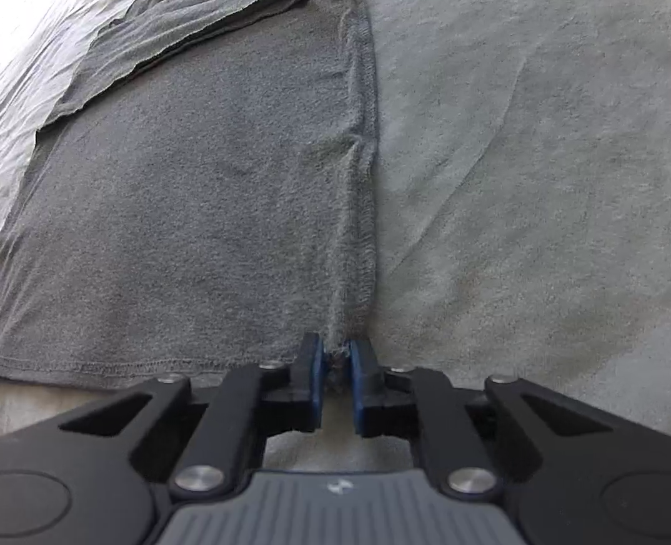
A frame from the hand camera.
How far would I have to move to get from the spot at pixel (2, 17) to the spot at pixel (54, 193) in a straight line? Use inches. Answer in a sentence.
The actual distance between the spot at pixel (2, 17) and the spot at pixel (54, 193) is close to 82.1 in.
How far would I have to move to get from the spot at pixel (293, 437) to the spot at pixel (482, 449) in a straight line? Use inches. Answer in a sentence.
The actual distance between the spot at pixel (293, 437) and the spot at pixel (482, 449) is close to 3.7 in.
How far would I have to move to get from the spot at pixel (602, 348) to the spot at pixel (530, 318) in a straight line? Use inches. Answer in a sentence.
The actual distance between the spot at pixel (602, 348) and the spot at pixel (530, 318) is close to 1.1 in.
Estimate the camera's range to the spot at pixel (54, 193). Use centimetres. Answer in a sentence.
The distance from the camera to the spot at pixel (54, 193) is 33.7 cm.
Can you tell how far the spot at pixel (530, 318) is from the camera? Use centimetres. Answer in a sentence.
Seen from the camera, the spot at pixel (530, 318) lies at a depth of 14.5 cm.
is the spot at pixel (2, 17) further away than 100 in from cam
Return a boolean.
False
